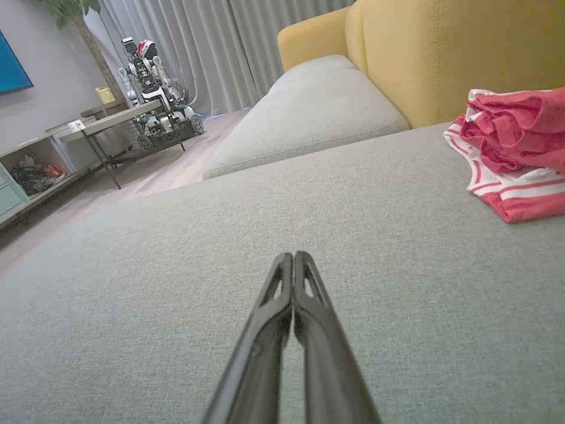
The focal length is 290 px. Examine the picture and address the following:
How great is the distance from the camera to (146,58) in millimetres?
2954

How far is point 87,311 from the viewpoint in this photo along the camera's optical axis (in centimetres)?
32.1

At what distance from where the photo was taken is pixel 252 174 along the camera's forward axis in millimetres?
516

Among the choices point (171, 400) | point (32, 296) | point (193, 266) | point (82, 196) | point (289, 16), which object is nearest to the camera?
point (171, 400)

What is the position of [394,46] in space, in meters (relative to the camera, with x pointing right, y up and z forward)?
(0.310, 0.458, 0.802)

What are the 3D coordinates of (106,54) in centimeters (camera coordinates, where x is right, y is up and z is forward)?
(-207.6, 186.3, 344.7)

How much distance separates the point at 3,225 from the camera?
210.6 cm

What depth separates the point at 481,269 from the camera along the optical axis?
8.59 inches

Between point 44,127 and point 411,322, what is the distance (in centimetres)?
338.4

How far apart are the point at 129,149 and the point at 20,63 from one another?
3.754 ft

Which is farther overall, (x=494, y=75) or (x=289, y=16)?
(x=289, y=16)

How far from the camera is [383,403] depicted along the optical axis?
0.584ft

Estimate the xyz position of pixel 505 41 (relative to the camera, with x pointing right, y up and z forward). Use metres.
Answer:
(0.405, 0.310, 0.511)

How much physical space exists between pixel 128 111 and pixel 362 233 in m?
2.389

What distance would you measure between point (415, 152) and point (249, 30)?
378.1 centimetres

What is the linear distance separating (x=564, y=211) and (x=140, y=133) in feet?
11.034

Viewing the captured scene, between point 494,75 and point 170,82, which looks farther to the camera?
point 170,82

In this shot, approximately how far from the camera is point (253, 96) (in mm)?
3863

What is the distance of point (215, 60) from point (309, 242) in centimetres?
400.6

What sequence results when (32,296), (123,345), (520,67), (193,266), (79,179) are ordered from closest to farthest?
(123,345), (193,266), (32,296), (520,67), (79,179)

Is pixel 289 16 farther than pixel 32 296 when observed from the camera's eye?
Yes

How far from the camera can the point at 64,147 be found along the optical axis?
2360 millimetres

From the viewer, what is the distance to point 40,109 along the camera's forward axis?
8.566 feet
